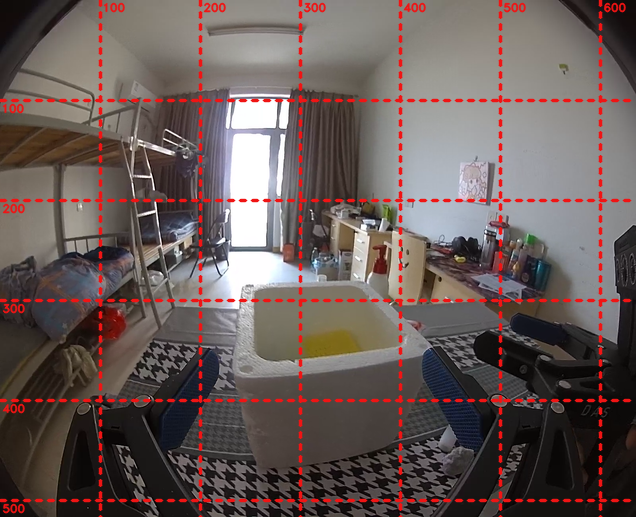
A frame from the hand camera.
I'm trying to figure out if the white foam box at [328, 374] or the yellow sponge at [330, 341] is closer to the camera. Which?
white foam box
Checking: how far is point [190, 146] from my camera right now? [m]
2.544
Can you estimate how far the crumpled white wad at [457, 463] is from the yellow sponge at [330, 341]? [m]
0.241
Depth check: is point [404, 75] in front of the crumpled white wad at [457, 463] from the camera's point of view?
No
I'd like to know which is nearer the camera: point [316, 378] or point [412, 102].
point [316, 378]
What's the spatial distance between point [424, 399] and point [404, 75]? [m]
3.034
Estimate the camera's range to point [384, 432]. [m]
0.226
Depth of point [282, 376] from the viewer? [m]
0.160
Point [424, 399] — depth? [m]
0.325
